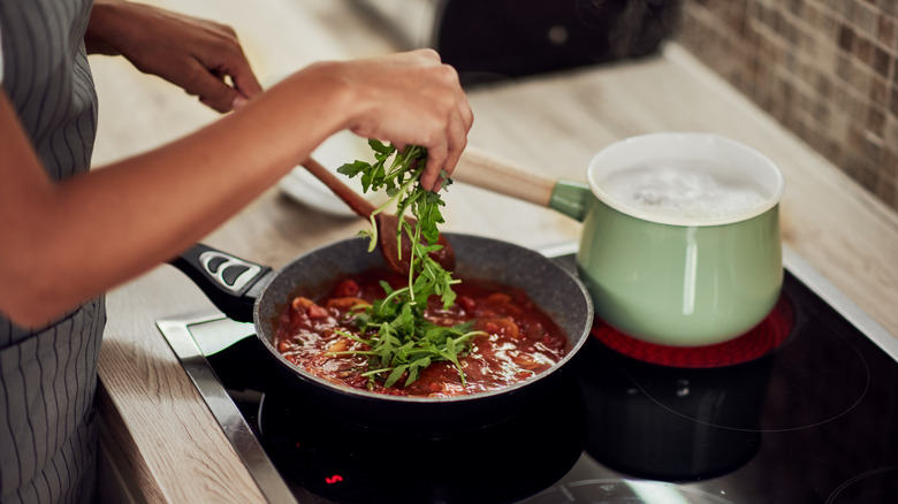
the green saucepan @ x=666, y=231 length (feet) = 0.9
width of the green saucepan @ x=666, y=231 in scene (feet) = 0.6
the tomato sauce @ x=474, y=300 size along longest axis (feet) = 0.8
